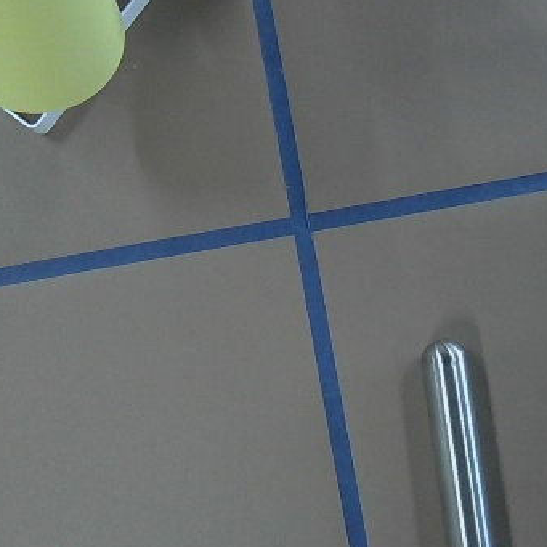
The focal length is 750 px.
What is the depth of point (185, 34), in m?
0.40
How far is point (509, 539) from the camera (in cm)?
39.7
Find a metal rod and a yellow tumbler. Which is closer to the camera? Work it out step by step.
Metal rod: pixel (445, 361), depth ≈ 38.4 cm
Yellow tumbler: pixel (21, 0), depth ≈ 25.9 cm
Depths: 25.9 < 38.4
Closer: yellow tumbler
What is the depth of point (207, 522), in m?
0.40
